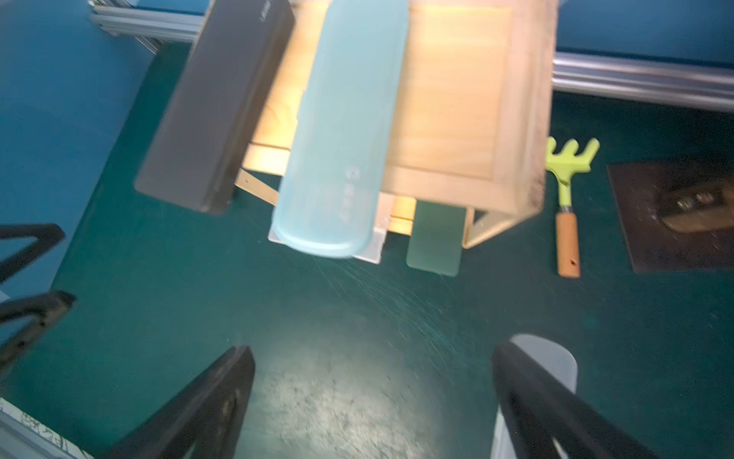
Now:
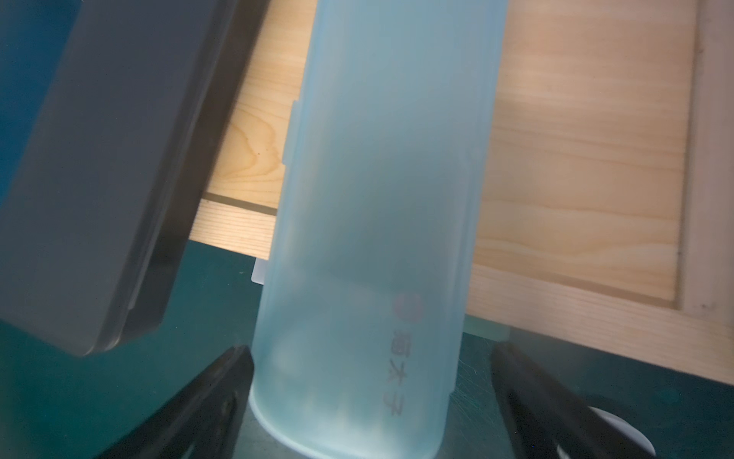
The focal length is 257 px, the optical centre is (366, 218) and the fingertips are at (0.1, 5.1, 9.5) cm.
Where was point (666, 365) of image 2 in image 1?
[482, 206]
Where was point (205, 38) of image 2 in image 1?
[256, 61]
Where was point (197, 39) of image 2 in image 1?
[252, 61]
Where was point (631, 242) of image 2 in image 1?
[471, 152]
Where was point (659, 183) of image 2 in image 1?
[485, 123]
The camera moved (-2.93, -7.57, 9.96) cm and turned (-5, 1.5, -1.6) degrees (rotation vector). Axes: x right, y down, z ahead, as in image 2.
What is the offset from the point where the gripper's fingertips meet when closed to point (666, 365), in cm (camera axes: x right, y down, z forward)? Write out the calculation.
Same point in image 1: (482, 206)
Lens distortion: small
Without the rotation = (482, 206) rotated by (5, -1.5, 1.6) degrees = (475, 187)
Disparity in x = 475 - 666 = -191 px
Pixels from centre = 475 - 366 = 109 px
Depth = (focal length × move right - pixels from centre × move ahead) / disparity = (257 × (-2.93) - 109 × 9.96) / (-191) = (-753.01 - 1085.64) / (-191) = -1838.65 / (-191) = 9.6 cm
Right of the camera ≈ 11.3 cm
Down from the camera ≈ 5.1 cm
From the fingertips = (right, down, depth) - fingertips = (11.3, 5.1, 9.6) - (0.1, 5.1, 9.5) = (11.2, 0.0, 0.1) cm
Between the fingers? no
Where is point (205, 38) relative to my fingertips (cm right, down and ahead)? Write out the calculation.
Same point in image 1: (256, 61)
Lens distortion: small
Without the rotation = (256, 61) rotated by (5, -1.5, 1.6) degrees = (246, 23)
Disparity in x = 246 - 205 = 41 px
Pixels from centre = 246 - 366 = -120 px
Depth = (focal length × move right - pixels from centre × move ahead) / disparity = (257 × (-2.93) - (-120) × 9.96) / 41 = (-753.01 - (-1195.2)) / 41 = 442.19 / 41 = 10.8 cm
Right of the camera ≈ -6.7 cm
Down from the camera ≈ -7.0 cm
From the fingertips = (right, down, depth) - fingertips = (-6.7, -7.0, 10.8) - (0.1, 5.1, 9.5) = (-6.8, -12.1, 1.3) cm
Between the fingers? no
